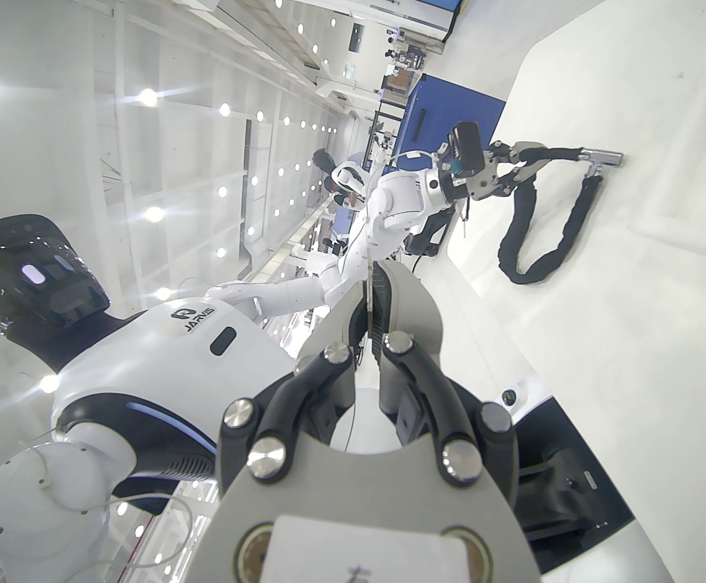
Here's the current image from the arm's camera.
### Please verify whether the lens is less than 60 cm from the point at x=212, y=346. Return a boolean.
True

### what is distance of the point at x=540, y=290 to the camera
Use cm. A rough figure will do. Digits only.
42

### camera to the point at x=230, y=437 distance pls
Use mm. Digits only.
64

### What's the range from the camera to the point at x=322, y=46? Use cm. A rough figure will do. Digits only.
604

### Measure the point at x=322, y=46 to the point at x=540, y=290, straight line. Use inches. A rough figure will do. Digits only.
311

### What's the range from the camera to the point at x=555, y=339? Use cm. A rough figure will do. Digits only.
36

